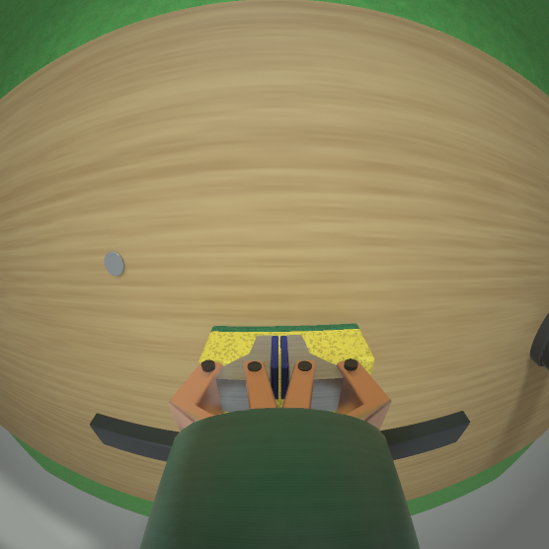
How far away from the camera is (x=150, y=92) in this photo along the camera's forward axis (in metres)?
0.114

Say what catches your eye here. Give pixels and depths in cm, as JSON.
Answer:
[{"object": "coin", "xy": [114, 263], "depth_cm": 15.2}]

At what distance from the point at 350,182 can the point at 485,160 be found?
0.372 feet

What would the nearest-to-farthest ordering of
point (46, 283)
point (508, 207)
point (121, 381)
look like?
point (508, 207) < point (46, 283) < point (121, 381)

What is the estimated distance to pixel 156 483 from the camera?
0.296 m

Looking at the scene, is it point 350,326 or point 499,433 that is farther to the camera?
point 499,433

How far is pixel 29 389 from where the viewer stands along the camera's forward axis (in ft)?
0.748

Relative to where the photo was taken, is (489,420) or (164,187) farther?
(489,420)

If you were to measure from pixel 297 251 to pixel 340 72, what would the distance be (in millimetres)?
115

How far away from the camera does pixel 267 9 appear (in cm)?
9.3

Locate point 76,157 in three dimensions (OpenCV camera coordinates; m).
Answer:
(-0.141, -0.084, 0.126)

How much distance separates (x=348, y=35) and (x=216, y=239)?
0.158 meters

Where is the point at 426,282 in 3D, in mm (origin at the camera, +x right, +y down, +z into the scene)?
(108, 6, 157)

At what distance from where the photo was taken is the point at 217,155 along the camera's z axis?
0.130 metres

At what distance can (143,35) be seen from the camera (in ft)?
0.315

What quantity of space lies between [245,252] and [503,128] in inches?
8.70

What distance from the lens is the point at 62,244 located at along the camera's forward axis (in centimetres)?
14.9

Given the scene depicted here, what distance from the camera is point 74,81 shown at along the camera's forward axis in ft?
0.339
